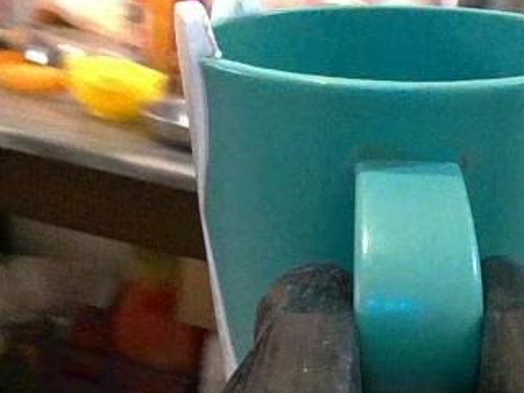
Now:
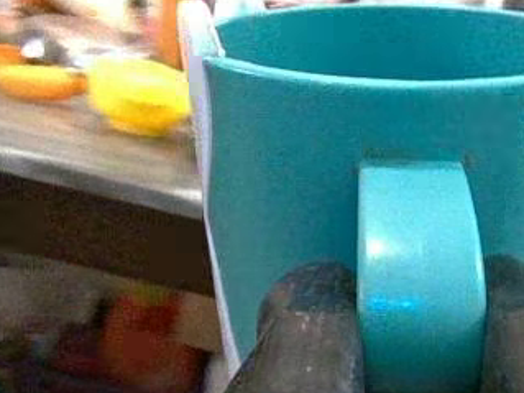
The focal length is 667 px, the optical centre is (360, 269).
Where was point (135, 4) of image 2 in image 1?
[133, 19]
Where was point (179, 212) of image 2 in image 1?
[124, 173]
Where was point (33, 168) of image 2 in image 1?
[12, 141]
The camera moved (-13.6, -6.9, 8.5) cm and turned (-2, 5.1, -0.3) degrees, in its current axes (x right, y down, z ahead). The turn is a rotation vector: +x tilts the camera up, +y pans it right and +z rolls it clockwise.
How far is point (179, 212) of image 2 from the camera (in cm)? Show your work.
Match in image 1: (124, 173)
Lens distortion: small
With the camera's turn undone = (124, 173) rotated by (2, -5.1, 0.3) degrees = (54, 144)
Parallax in x = 54 - 179 = -125 px
Pixels from centre = 54 - 360 = -306 px
Depth = (focal length * move right - pixels from centre * move ahead) / parallax = (667 * (-13.6) - (-306) * 8.5) / (-125) = (-9071.2 - (-2601)) / (-125) = -6470.2 / (-125) = 51.8 cm
